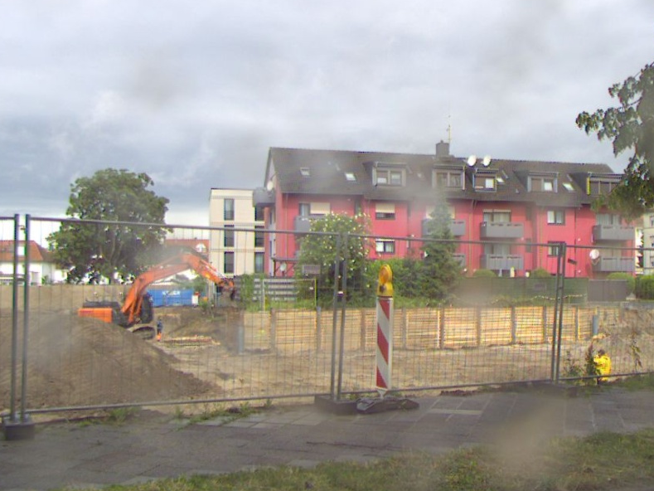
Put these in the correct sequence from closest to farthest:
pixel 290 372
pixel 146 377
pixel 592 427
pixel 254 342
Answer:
pixel 592 427 < pixel 146 377 < pixel 290 372 < pixel 254 342

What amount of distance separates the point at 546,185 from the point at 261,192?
26150 millimetres

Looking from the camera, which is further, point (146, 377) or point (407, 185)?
point (407, 185)

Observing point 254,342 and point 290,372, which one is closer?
point 290,372

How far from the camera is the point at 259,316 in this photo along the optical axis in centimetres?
4682

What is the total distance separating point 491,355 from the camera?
40251 millimetres

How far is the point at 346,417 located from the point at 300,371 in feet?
85.0

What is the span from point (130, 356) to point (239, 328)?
15.6 m

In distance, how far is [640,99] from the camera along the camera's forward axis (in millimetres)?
9559

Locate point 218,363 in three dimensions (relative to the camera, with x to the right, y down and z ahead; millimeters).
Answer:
(-4865, 5108, 36680)

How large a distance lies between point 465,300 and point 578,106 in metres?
44.3

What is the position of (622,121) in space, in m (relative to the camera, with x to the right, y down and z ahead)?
(3.60, -1.45, 9.87)

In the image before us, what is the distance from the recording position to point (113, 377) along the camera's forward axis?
94.3 ft

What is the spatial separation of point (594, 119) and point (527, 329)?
48095 mm

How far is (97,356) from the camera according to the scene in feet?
96.5

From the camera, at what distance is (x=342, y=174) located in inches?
2768

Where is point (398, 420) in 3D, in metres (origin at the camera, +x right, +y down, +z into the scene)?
(0.76, 1.77, 8.52)

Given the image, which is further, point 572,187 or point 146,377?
point 572,187

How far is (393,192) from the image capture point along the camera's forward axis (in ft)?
225

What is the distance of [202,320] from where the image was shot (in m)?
56.5

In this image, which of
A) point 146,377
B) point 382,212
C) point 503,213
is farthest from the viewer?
point 503,213

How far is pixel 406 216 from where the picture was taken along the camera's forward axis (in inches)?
2771

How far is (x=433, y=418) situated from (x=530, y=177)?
225ft
